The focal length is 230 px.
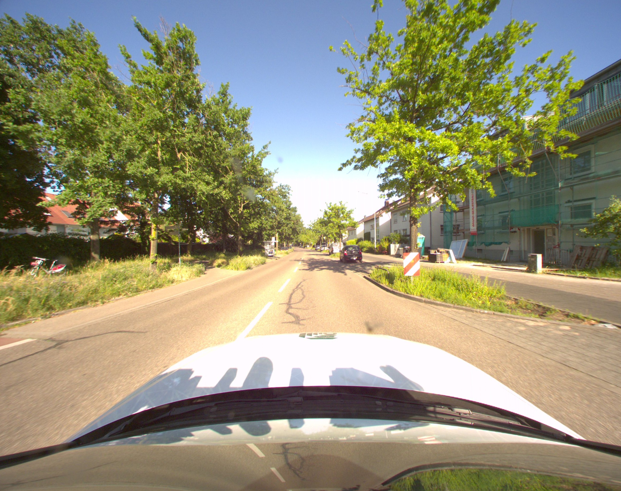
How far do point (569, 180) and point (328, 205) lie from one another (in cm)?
2221

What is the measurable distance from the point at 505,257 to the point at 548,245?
2.20 metres

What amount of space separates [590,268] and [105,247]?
32958mm

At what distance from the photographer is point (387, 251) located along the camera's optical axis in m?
28.6

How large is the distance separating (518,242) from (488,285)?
13630 mm

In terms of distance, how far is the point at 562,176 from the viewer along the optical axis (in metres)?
13.3

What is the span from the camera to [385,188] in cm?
974

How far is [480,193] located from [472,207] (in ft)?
3.78

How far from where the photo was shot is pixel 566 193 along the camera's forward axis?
1313cm

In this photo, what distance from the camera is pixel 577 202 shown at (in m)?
12.4

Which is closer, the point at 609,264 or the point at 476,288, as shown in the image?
the point at 476,288

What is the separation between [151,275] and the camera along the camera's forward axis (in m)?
10.0

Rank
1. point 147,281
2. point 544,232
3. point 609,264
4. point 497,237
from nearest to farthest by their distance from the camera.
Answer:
point 147,281
point 609,264
point 544,232
point 497,237

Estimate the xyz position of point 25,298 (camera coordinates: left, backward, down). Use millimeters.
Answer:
(7294, -5855, 1341)

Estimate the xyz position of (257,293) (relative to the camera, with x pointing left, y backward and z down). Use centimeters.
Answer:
(189, -766, 161)

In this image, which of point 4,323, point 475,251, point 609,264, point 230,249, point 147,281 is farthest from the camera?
point 230,249

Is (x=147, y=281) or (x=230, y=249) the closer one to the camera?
(x=147, y=281)

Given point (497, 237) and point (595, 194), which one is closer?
point (595, 194)

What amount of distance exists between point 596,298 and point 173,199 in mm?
26033

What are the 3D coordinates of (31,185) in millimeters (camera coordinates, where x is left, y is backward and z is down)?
(16225, -13324, -3325)

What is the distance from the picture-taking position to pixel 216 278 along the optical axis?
11936mm

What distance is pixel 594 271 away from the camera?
29.9ft

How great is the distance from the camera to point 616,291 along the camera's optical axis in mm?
6058
